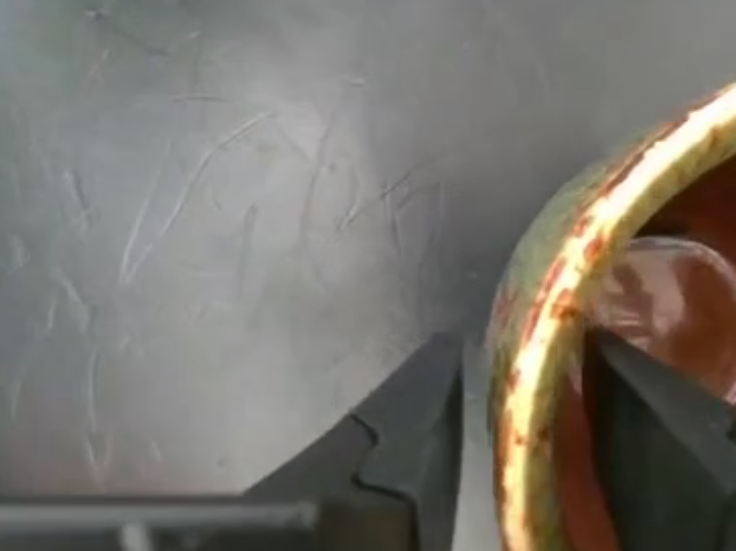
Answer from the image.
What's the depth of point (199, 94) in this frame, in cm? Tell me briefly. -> The distance between the lens and point (199, 94) is 17.8 cm.
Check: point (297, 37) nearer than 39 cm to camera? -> yes
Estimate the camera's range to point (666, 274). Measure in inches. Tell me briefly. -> The camera sees point (666, 274) at a depth of 5.9 in.
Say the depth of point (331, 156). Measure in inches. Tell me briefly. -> The distance from the camera to point (331, 156) is 6.9 in.
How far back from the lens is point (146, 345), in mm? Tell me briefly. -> Point (146, 345) is at a depth of 185 mm.
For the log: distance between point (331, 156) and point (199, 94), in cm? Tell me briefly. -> The distance separating point (331, 156) and point (199, 94) is roughly 3.8 cm.
